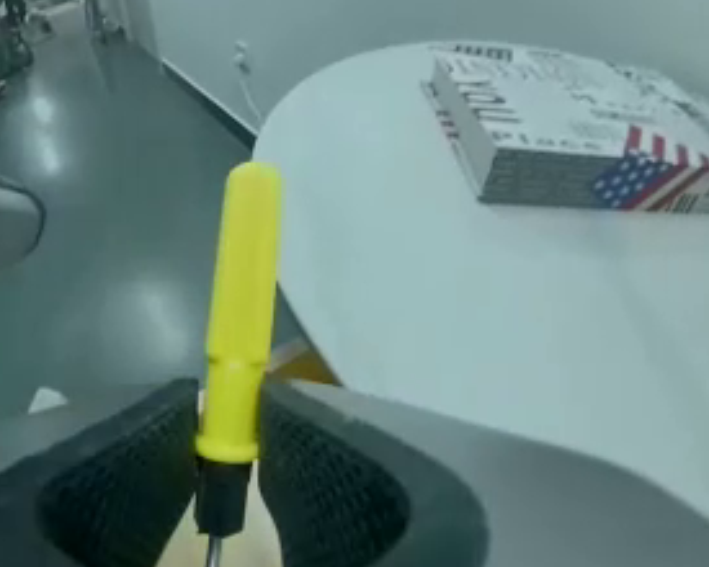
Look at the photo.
Please report the distance between the lens and the screwdriver at (238, 287).
=> The screwdriver at (238, 287) appears at a camera distance of 110 millimetres.
Length of the straight line joining the point at (331, 220) and the screwdriver at (238, 287)?
=> The 3D distance between the point at (331, 220) and the screwdriver at (238, 287) comes to 102 millimetres.
Okay, the point at (135, 14) versus the point at (331, 220): which one's closer to the camera?
=> Between the point at (135, 14) and the point at (331, 220), the one more in the foreground is the point at (331, 220).
Compared with the point at (349, 310), is the point at (63, 181) closer to the camera?
=> No.
How much farther off is the point at (555, 14) than the point at (328, 395)?
=> The difference in camera distance, the point at (555, 14) minus the point at (328, 395), is 403 millimetres.
Not the pixel distance, the real one: how far is the point at (555, 14) from the point at (63, 181)?
=> The 3D distance between the point at (555, 14) and the point at (63, 181) comes to 1696 millimetres.
Give the 3D distance separating the point at (555, 197) and the point at (349, 310).
=> The distance of the point at (555, 197) from the point at (349, 310) is about 143 millimetres.
